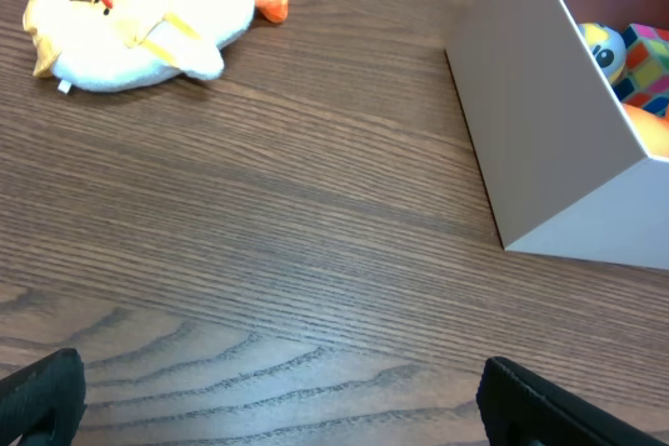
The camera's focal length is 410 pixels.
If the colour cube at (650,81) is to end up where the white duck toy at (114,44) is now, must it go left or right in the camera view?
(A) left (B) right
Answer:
(A)
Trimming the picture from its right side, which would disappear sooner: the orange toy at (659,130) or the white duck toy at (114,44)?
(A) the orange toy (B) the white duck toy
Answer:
(A)
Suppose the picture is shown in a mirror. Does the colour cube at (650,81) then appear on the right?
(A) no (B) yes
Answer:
(A)
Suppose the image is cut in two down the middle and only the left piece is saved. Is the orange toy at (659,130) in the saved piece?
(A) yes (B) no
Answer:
(B)
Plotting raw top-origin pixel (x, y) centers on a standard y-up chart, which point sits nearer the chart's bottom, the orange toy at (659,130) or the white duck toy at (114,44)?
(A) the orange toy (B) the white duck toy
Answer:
(B)
